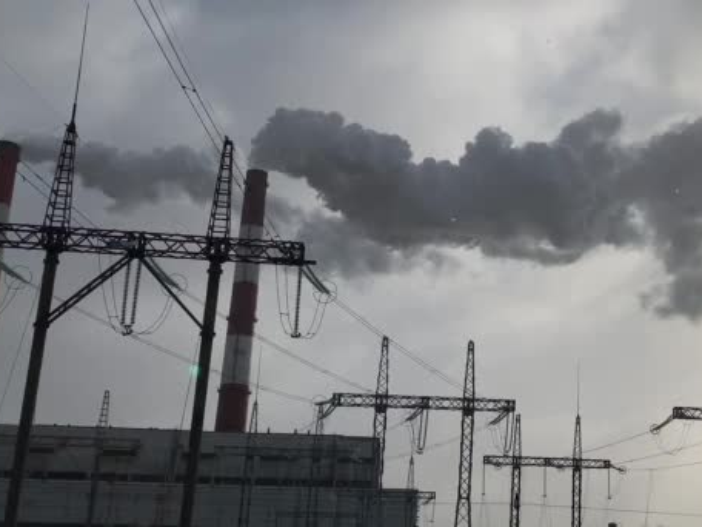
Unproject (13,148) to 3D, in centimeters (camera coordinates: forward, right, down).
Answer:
(6416, -2071, -703)

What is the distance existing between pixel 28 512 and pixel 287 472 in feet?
50.7

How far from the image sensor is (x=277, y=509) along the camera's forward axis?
60390mm

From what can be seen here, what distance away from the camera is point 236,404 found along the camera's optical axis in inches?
2519

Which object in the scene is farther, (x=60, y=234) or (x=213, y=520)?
(x=213, y=520)

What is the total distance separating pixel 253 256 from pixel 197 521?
31.0 metres

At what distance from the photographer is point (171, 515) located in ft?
193

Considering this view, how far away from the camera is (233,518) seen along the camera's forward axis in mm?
59727

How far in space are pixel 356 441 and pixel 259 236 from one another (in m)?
14.9

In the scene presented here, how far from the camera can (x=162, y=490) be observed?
60131mm

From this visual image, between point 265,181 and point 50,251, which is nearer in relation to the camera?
point 50,251

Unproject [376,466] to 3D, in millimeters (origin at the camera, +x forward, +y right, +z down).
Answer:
(65168, 1593, 12701)

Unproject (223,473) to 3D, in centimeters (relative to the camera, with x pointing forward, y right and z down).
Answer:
(6557, -799, 1322)

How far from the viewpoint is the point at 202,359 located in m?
29.8

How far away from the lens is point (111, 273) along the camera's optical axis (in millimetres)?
31763

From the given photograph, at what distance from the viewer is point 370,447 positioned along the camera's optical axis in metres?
68.4

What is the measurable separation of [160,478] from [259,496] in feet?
32.4

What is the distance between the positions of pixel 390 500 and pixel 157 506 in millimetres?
15200

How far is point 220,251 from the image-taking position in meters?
32.1

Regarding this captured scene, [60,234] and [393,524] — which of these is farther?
[393,524]

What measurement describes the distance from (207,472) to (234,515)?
6789mm
